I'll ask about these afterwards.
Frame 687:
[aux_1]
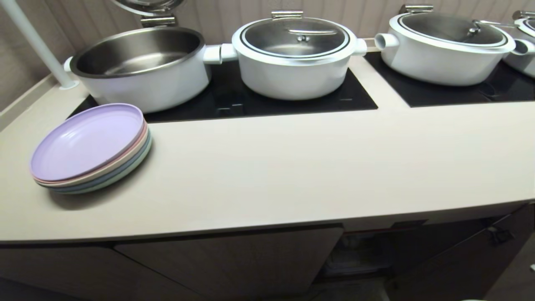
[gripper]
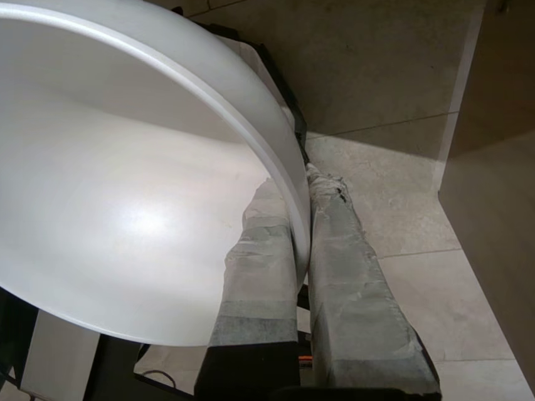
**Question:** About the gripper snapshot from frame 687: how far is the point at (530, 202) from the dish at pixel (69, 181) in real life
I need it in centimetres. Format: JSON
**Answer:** {"value_cm": 46.8}

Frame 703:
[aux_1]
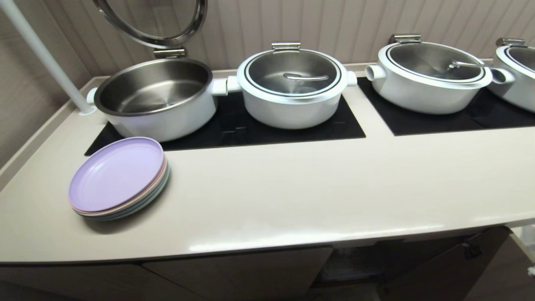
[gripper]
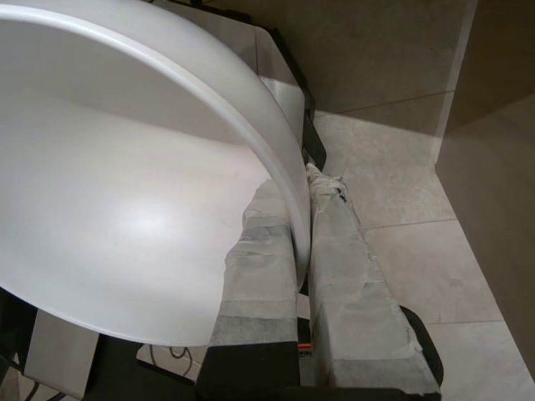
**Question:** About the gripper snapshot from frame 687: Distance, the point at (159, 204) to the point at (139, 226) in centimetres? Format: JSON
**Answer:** {"value_cm": 1.6}

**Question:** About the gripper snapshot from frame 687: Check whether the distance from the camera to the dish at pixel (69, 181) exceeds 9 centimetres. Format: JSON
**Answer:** {"value": true}

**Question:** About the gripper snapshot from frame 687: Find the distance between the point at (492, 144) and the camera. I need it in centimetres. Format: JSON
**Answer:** {"value_cm": 59.4}

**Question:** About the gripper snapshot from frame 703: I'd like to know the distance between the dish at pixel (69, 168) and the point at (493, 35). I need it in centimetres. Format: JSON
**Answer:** {"value_cm": 72.2}

